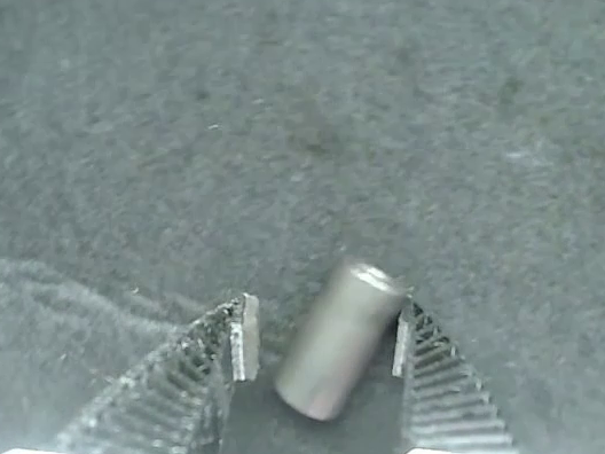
Looking through the camera, the sleeve at 342,337 is about five inches away.
The picture puts the spot at pixel 484,106 at a depth of five inches.
The depth of the spot at pixel 439,167 is five inches.
